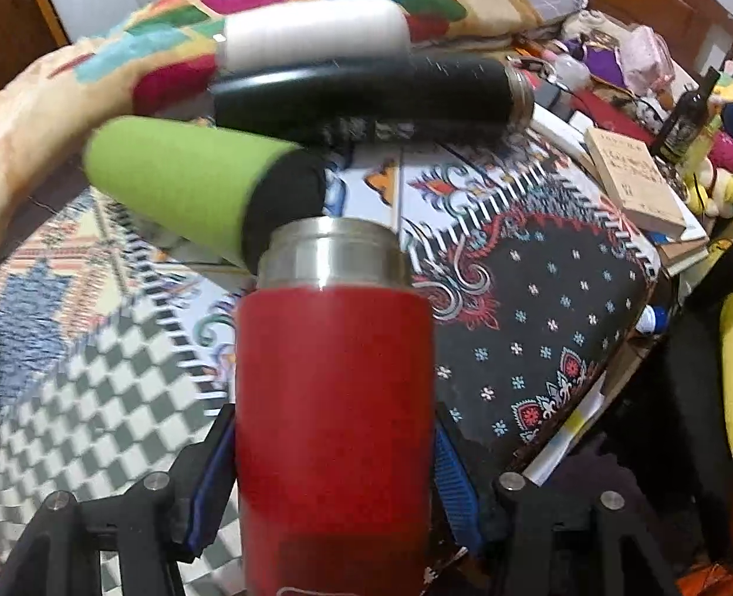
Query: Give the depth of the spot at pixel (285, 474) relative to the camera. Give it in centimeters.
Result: Approximately 7.8 cm.
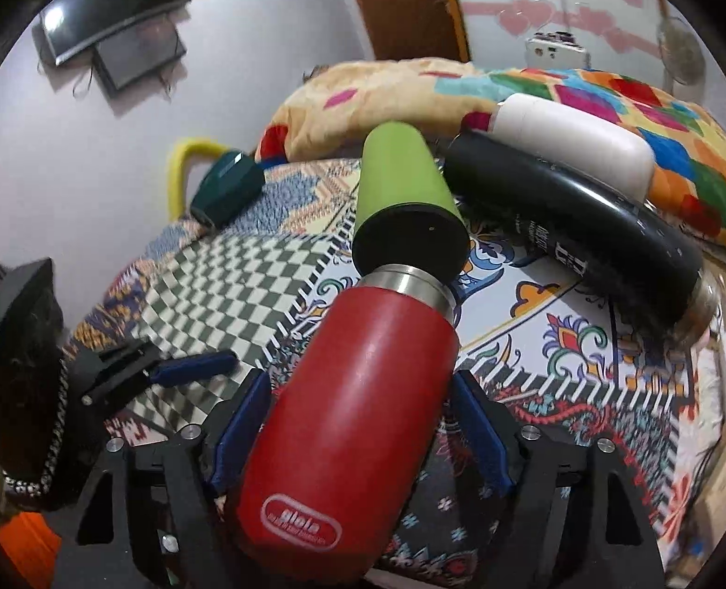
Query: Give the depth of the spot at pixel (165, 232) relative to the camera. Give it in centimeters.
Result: Approximately 54.0 cm.
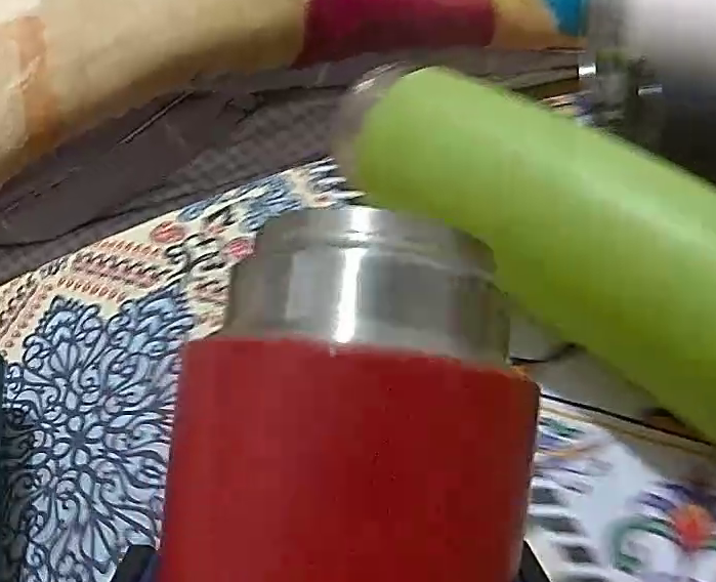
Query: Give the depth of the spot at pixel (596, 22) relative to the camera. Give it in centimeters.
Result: Approximately 25.2 cm.
